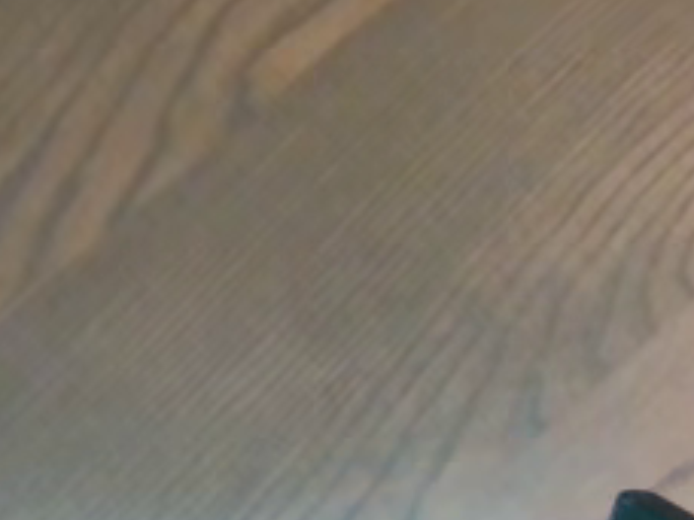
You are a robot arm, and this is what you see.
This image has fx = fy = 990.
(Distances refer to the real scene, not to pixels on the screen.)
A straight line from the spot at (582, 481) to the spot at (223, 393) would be 15.3 centimeters long.
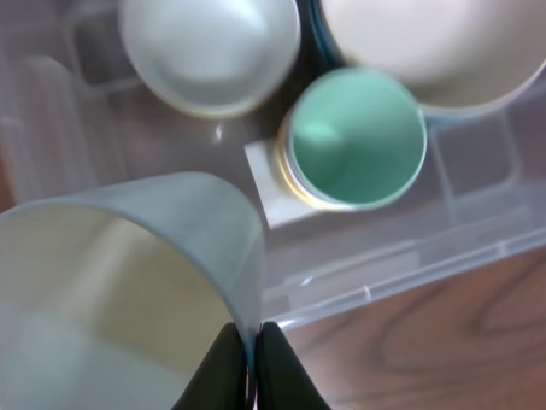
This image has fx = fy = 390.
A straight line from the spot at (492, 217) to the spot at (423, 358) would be 14.2 centimeters long.
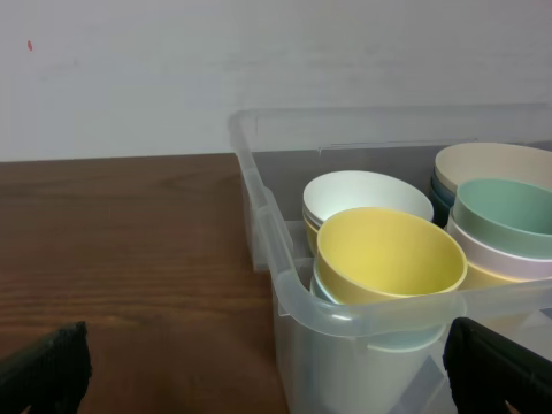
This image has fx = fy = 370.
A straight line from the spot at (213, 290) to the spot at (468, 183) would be 22.9 centimeters long.
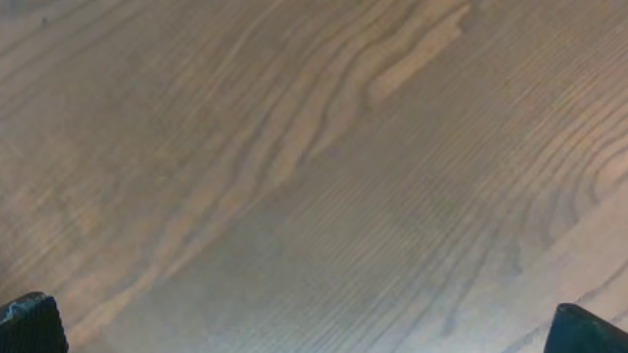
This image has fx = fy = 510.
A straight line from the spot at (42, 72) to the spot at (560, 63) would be 43.8 centimeters long.
